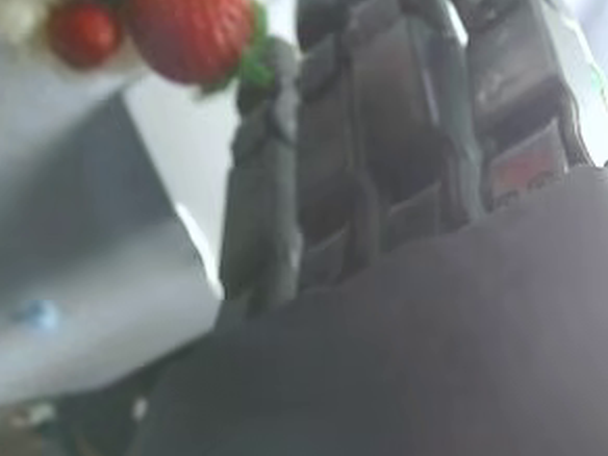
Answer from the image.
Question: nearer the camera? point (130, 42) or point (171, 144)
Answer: point (130, 42)

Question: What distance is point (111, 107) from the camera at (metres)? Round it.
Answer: 0.25

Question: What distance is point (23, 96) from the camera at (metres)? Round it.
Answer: 0.22

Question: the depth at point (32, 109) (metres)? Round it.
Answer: 0.23

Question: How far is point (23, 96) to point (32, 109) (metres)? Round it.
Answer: 0.01

